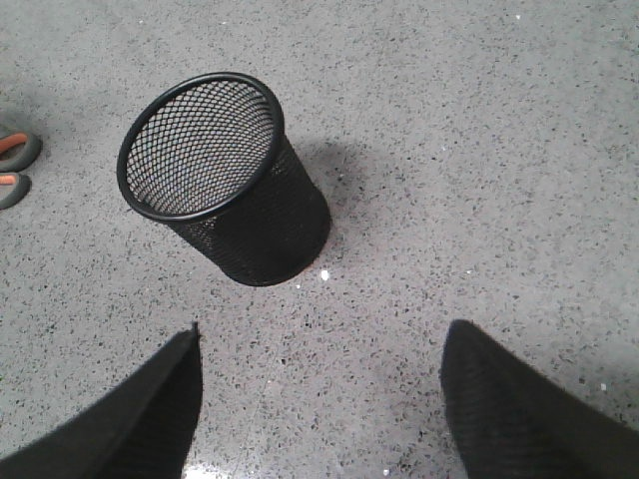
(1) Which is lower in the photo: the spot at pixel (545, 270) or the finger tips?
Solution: the finger tips
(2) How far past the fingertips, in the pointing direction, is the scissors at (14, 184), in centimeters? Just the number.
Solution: 29.5
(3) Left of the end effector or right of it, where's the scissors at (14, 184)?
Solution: left
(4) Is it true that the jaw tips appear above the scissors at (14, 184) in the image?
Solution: no
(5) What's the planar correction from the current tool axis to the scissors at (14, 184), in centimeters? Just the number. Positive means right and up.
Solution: [-24.9, -3.6]
